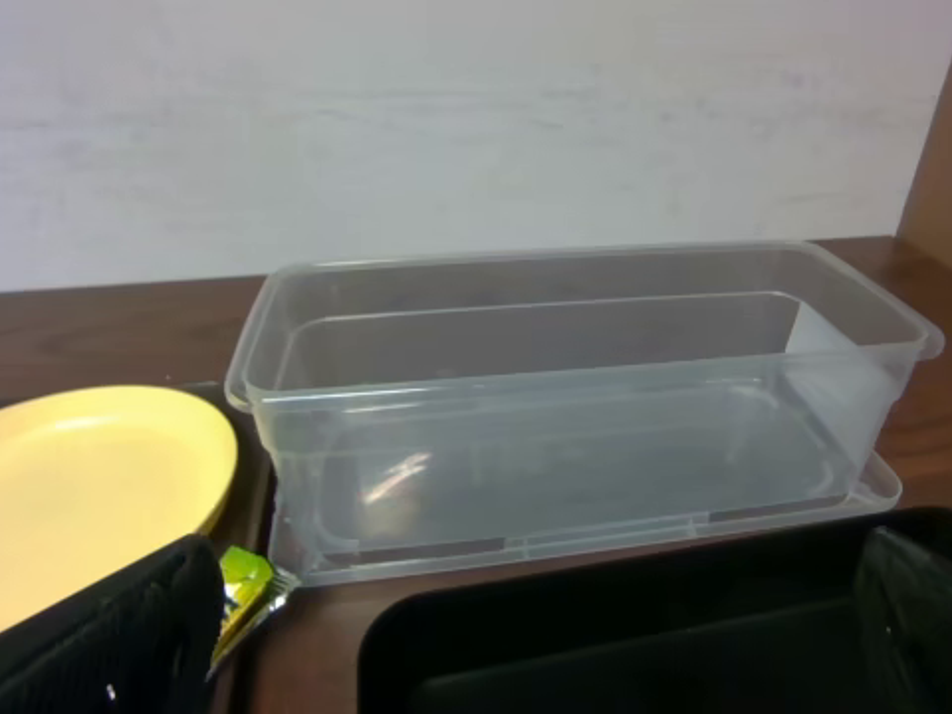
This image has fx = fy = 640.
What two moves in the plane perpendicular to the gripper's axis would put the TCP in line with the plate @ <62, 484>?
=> 24.6 centimetres to the left and 13.2 centimetres down
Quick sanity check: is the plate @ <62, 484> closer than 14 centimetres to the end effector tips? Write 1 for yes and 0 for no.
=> 0
